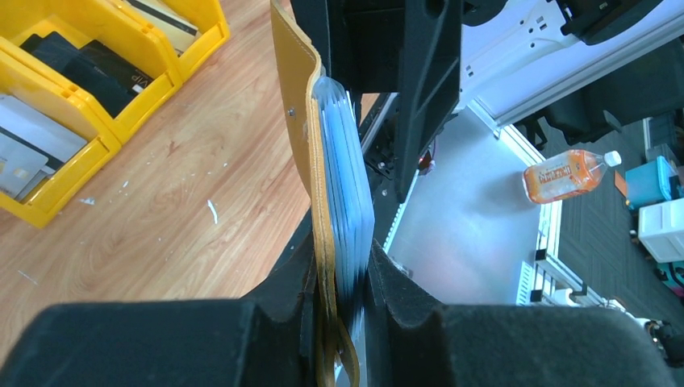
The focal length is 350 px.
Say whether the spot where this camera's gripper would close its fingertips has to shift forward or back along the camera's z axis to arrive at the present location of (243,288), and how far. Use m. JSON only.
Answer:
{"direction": "forward", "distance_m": 0.308}

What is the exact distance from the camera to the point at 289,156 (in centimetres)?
55.5

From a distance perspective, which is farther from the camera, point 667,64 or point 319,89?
point 667,64

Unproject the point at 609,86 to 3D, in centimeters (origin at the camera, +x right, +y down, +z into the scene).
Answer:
(165.6, -70.0, 218.1)

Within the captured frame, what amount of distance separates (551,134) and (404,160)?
9.825 feet

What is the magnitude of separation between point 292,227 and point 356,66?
363mm

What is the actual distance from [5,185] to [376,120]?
1.768 feet

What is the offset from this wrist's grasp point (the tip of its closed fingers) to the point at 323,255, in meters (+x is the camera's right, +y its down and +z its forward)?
(-0.007, -0.001, -0.043)

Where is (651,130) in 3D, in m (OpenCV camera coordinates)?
(3.718, -0.821, 4.220)

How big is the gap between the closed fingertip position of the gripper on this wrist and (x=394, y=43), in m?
0.106

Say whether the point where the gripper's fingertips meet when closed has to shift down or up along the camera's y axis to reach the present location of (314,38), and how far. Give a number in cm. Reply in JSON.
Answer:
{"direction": "up", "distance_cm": 8.9}

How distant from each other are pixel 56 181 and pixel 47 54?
0.564ft

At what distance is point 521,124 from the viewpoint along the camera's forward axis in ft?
8.205

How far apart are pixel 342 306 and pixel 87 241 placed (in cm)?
39.8

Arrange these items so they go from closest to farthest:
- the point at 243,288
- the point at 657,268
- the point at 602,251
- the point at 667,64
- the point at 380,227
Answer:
the point at 243,288 → the point at 380,227 → the point at 667,64 → the point at 602,251 → the point at 657,268

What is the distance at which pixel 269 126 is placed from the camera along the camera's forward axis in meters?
0.551

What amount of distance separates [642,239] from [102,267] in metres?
4.079

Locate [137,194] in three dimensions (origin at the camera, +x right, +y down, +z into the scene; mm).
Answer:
(-259, -3, 425)

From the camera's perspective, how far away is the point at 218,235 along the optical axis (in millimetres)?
461

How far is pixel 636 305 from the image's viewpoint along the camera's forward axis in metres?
2.883

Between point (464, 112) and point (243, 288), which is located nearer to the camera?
point (243, 288)

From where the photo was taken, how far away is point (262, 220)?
1.637ft

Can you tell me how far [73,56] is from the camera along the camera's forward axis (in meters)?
0.418

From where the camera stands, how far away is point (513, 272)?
2.516 ft

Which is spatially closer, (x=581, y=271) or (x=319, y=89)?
(x=319, y=89)

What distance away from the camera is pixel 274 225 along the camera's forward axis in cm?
50.7

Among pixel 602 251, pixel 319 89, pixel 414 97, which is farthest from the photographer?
pixel 602 251
